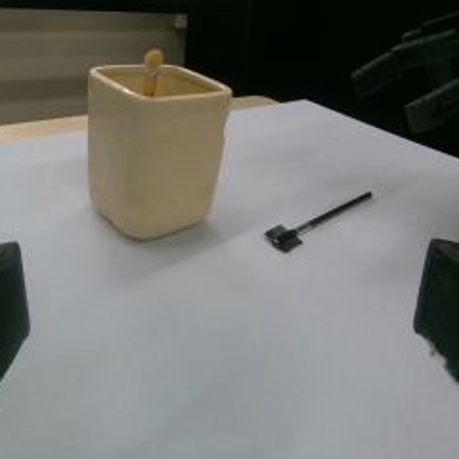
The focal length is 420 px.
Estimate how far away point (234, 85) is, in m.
1.568
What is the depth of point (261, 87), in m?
1.507
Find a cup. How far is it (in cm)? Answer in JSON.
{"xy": [155, 136], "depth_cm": 26.1}
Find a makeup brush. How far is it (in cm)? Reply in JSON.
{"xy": [153, 62], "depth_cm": 23.0}
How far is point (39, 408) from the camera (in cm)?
19.3
